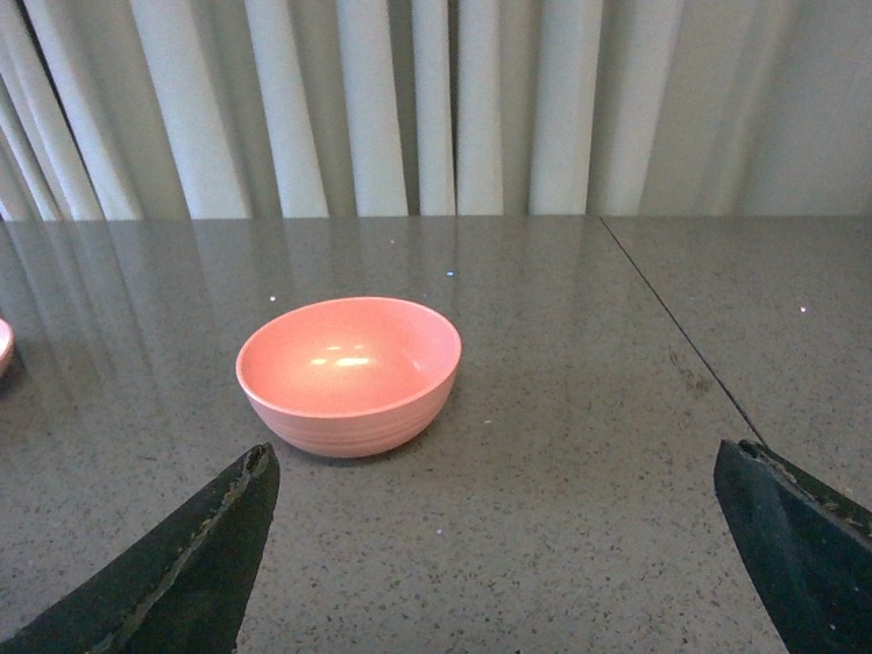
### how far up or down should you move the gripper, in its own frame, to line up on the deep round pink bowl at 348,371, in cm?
down 14.8 centimeters

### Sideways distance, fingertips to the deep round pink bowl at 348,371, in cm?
left 7.2 centimeters

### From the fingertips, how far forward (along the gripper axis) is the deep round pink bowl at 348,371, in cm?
24.7 centimeters

